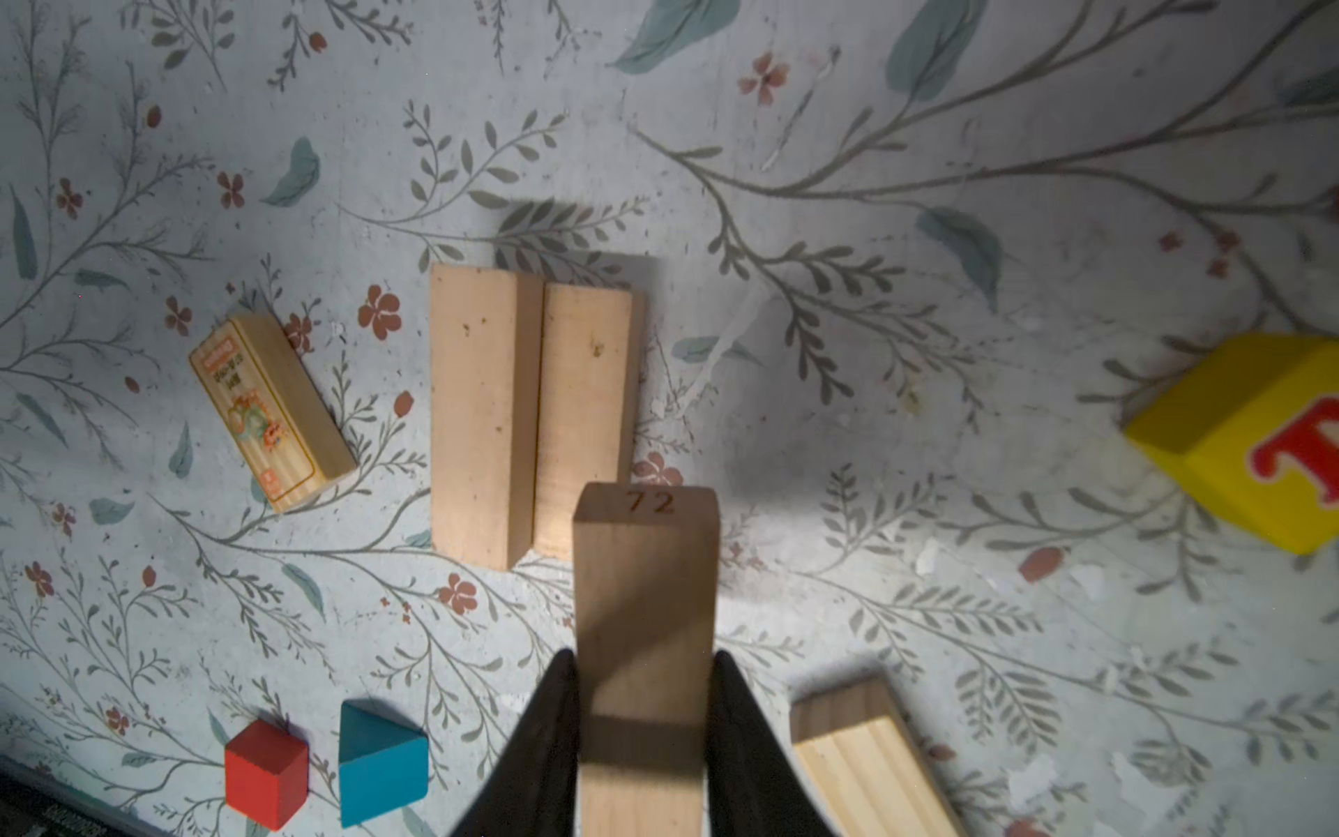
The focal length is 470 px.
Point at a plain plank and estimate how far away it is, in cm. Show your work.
Position in the image: (485, 303)
Opposite edges: (474, 564), (488, 270)
Size in the image = sqrt((488 - 474)**2 + (564 - 270)**2) = 294 px
True size ~ 7.3 cm
Depth = focal length * true size / size in the image = 470 * 7.3 / 294 = 11.7 cm
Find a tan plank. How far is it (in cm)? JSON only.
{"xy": [644, 530], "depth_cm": 7.6}
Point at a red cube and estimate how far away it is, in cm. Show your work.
Position in the image: (262, 757)
Opposite edges: (225, 750), (305, 797)
Size in the image = sqrt((305 - 225)**2 + (797 - 750)**2) = 93 px
True size ~ 3.8 cm
Depth = focal length * true size / size in the image = 470 * 3.8 / 93 = 19.2 cm
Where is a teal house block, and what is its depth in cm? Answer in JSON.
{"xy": [383, 751], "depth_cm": 17.9}
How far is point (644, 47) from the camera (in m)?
0.121
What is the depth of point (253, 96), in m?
0.153
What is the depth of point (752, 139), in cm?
11.8
